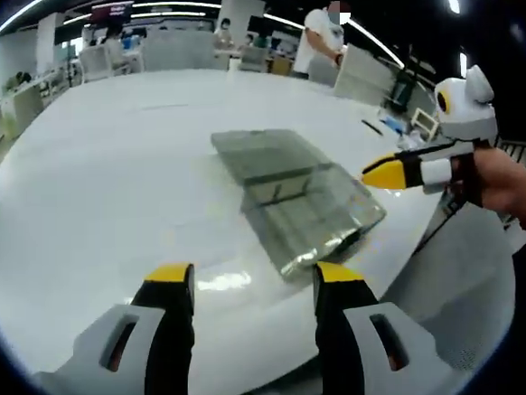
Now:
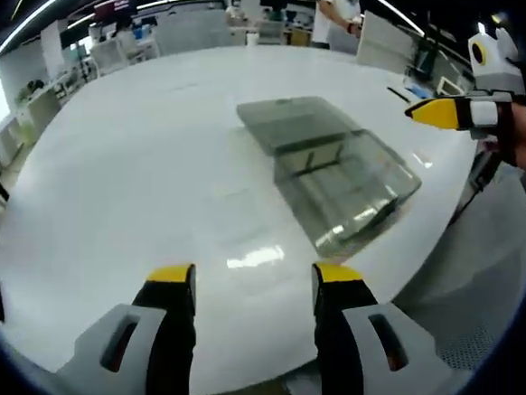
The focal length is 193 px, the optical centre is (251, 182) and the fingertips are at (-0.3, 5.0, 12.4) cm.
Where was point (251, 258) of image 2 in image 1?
[219, 281]
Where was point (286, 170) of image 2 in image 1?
[254, 200]
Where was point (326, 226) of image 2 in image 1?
[291, 255]
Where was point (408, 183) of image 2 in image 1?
[373, 213]
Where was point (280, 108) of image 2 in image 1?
[253, 139]
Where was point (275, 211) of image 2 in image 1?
[241, 238]
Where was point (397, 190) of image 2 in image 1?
[362, 220]
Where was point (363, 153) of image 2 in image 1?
[330, 185]
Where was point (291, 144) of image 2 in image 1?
[260, 176]
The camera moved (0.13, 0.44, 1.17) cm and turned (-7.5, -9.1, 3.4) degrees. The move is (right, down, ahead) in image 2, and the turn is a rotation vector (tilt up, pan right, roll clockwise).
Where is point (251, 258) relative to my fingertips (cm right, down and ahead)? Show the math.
Match in image 1: (219, 281)
Lens distortion: too large to triangulate
Depth ≈ 16.8 cm
Right of the camera ≈ 0.0 cm
Down from the camera ≈ 7.0 cm
From the fingertips = (right, down, depth) - fingertips = (0.0, 7.0, 16.8) - (-0.3, 5.0, 12.4) = (0.3, 2.0, 4.4) cm
Is that point where the fingertips would close? no
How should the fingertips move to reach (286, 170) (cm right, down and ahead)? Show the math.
Match in image 1: (254, 200)
Lens distortion: small
With the camera's turn undone = (254, 200) rotated by (7.5, 9.1, -3.4) degrees = (285, 174)
Parallax in y = 174 - 170 = 4 px, too small to triangulate
Depth ≈ 18.3 cm
Right of the camera = (x - centre x) · depth / focal length = (286 - 251) · 18.3 / 193 = 3.3 cm
Down from the camera = (y - centre y) · depth / focal length = (170 - 182) · 18.3 / 193 = -1.1 cm
From the fingertips = (right, down, depth) - fingertips = (3.3, -1.1, 18.3) - (-0.3, 5.0, 12.4) = (3.6, -6.1, 5.9) cm
Is that point where the fingertips would close? no
